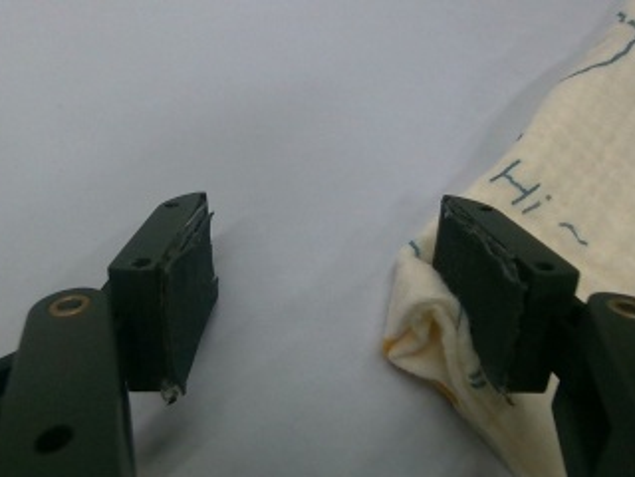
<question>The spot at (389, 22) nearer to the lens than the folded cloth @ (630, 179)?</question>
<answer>no</answer>
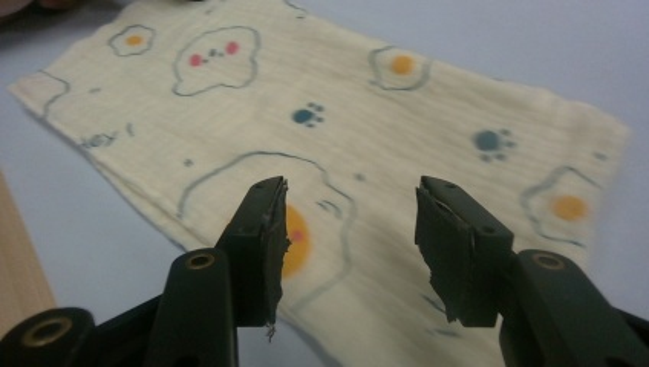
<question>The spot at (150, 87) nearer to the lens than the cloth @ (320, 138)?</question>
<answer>no</answer>
